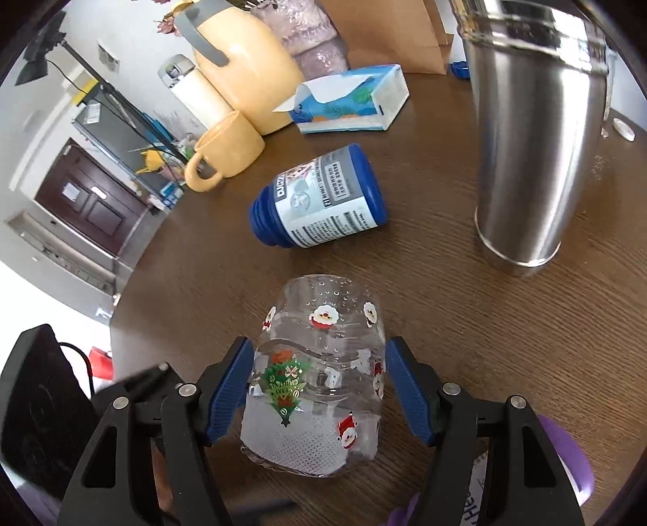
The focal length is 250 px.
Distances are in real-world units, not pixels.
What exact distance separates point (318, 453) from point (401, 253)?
136mm

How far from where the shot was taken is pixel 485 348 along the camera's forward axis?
0.377 ft

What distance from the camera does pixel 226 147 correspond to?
1.029 feet

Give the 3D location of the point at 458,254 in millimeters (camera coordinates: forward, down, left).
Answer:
(147, -13, -92)

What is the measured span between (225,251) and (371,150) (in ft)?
0.636

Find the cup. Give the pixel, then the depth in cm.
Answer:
[320, 384], 8.8 cm

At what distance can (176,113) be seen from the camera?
4.283 ft

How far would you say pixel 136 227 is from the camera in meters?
3.140

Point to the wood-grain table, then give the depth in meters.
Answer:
[485,344], 0.116 meters

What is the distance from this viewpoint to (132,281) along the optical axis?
1.319 ft

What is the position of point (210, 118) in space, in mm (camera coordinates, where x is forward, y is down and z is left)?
(341, -270, 191)

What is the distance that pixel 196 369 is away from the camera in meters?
0.208

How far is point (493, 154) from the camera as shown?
0.078 m

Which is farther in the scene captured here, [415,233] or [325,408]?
[415,233]

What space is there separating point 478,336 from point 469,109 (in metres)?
0.256

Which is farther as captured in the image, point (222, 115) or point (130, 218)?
point (130, 218)

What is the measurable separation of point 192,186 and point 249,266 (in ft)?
0.668

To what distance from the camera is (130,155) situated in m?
1.673

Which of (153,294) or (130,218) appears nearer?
(153,294)
